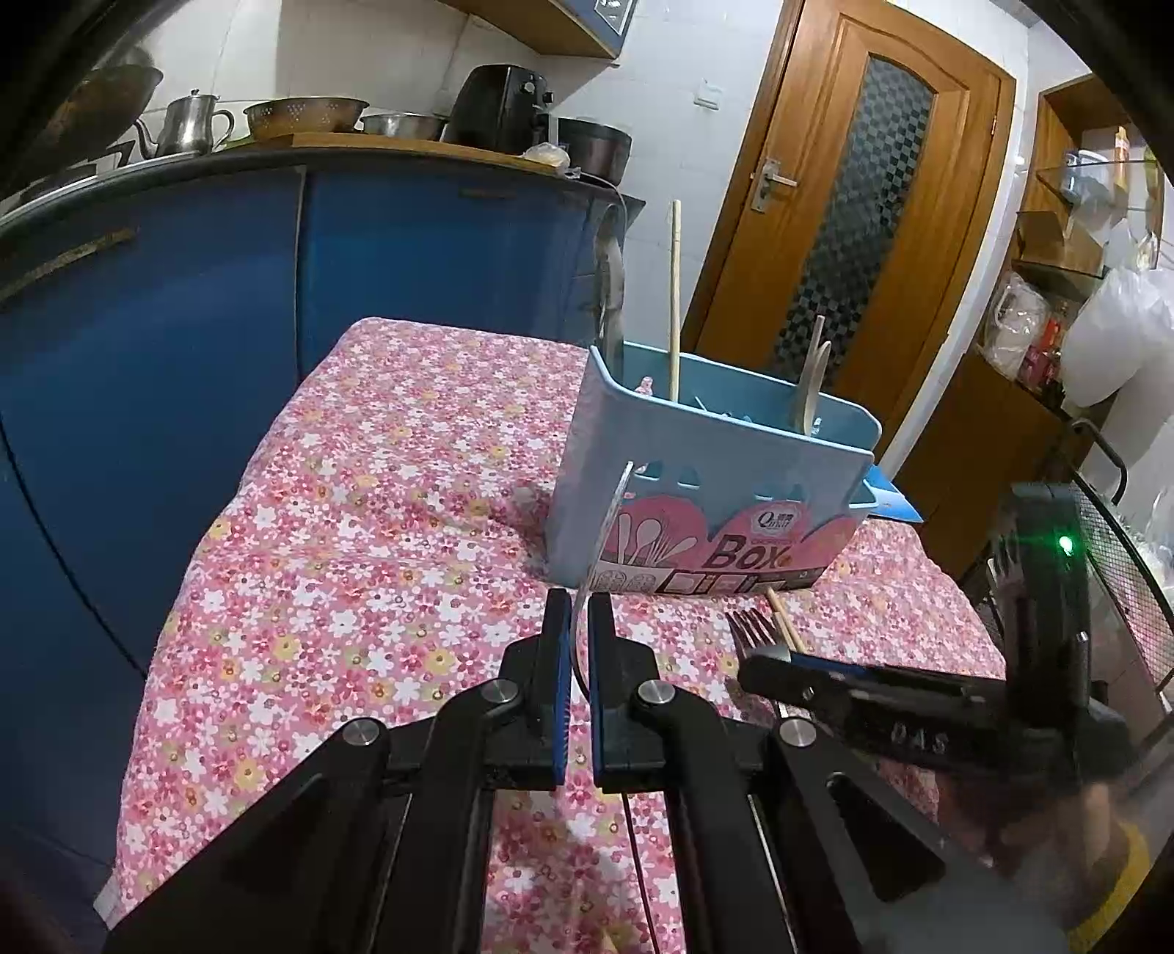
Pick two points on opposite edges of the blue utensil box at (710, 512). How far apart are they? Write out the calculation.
Real size ≈ 12.7 cm
Edge pixels: (695, 594), (739, 369)
Size in pixels = √((739 - 695)² + (594 - 369)²) = 229 px
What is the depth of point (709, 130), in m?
1.087
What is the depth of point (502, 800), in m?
0.134
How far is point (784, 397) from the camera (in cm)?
24.3
